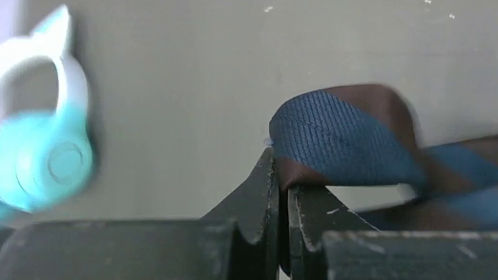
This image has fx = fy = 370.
Q: How far would my fingertips travel in a straight line to get to the teal headphones at (34, 161)?
Options: 26 cm | 14 cm
A: 26 cm
Q: Tell the distance of the fingers tips to the brown-and-blue striped fabric necktie at (342, 136).
Options: 7 cm | 4 cm
A: 4 cm
